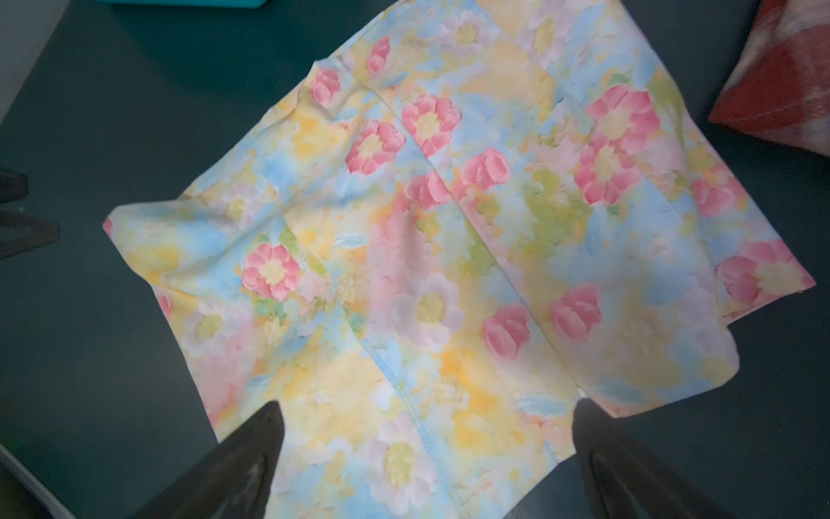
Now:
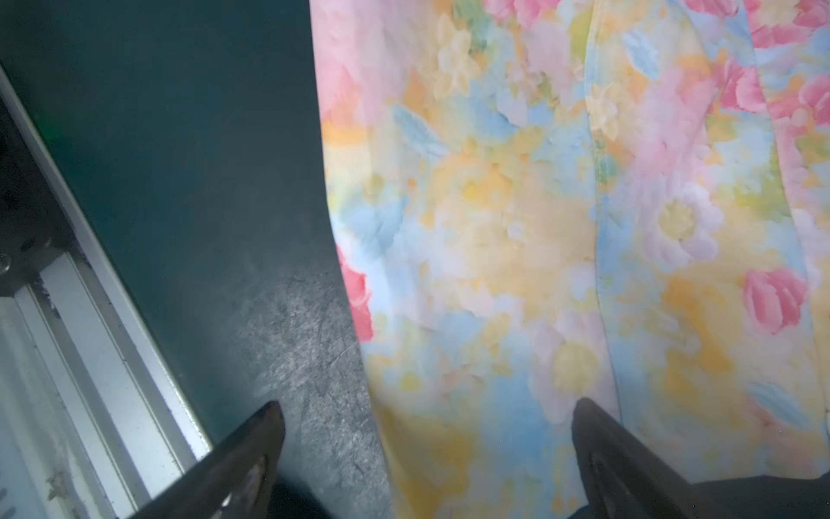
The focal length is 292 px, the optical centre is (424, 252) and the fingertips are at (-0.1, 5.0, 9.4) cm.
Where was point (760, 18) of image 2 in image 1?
[421, 135]
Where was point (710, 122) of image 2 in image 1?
[422, 225]
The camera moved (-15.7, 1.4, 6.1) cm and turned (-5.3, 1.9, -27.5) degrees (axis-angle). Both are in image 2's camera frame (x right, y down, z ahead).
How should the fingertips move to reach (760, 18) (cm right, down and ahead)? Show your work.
Match in image 1: (421, 135)
Lens distortion: small
With the camera's turn undone = (421, 135) rotated by (5.3, -1.9, 27.5) degrees = (474, 114)
Parallax in x = 474 − 760 = -286 px
Pixels from centre = 474 − 424 = 50 px
Depth = (focal length × move right − pixels from centre × move ahead) ÷ parallax = (292 × (-15.7) − 50 × 6.1) ÷ (-286) = (-4584.4 − 305) ÷ (-286) = -4889.4 ÷ (-286) = 17.1 cm
Right of the camera ≈ 19.8 cm
Down from the camera ≈ -13.0 cm
Offset = (right, down, depth) − fingertips = (19.8, -13.0, 17.1) − (-0.1, 5.0, 9.4) = (19.9, -18.0, 7.7) cm
If I closed now, would that point be between the fingertips? no
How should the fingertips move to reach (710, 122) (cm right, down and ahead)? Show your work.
Match in image 1: (422, 225)
Lens distortion: small
With the camera's turn undone = (422, 225) rotated by (5.3, -1.9, 27.5) degrees = (432, 198)
Parallax in x = 432 − 710 = -278 px
Pixels from centre = 432 − 424 = 8 px
Depth = (focal length × move right − pixels from centre × move ahead) ÷ parallax = (292 × (-15.7) − 8 × 6.1) ÷ (-278) = (-4584.4 − 48.8) ÷ (-278) = -4633.2 ÷ (-278) = 16.7 cm
Right of the camera ≈ 16.4 cm
Down from the camera ≈ -7.0 cm
Offset = (right, down, depth) − fingertips = (16.4, -7.0, 16.7) − (-0.1, 5.0, 9.4) = (16.5, -12.0, 7.3) cm
If I closed now, would that point be between the fingertips? no
